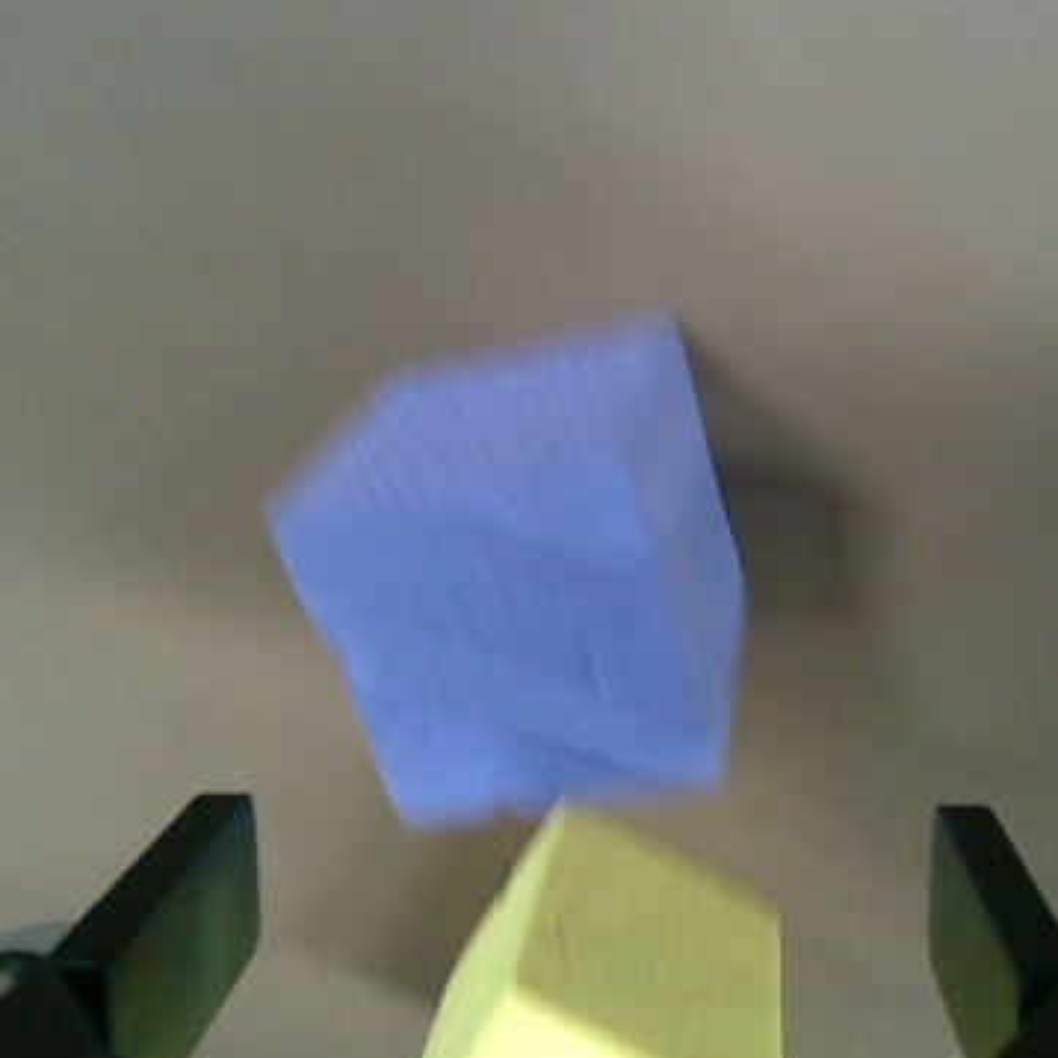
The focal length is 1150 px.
[request] If I'm looking through this camera, how far away is the bumpy foam light blue cube? Give it in millimeters.
[reply] Roughly 170 mm
[request] If I'm looking through this camera, how far away is the yellow block? Give it in millimeters.
[reply] Roughly 225 mm
[request] Does the bumpy foam light blue cube measure less than 100 mm from side to side? True or false?
[reply] True
